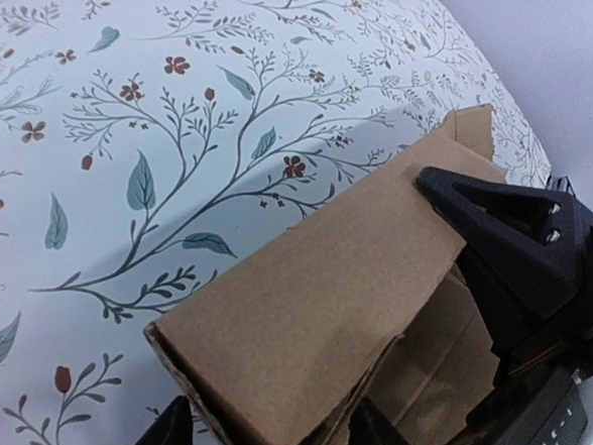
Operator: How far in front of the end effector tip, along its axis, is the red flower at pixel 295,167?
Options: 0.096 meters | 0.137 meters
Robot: 0.137 meters
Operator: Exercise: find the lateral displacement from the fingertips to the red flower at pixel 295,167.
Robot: right by 0.014 meters
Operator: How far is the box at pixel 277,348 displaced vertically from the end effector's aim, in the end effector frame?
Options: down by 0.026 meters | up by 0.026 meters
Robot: up by 0.026 meters
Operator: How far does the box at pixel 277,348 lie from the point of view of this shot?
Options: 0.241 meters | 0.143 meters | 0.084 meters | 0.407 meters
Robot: 0.084 meters
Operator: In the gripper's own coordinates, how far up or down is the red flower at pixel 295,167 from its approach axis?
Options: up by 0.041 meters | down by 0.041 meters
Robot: up by 0.041 meters
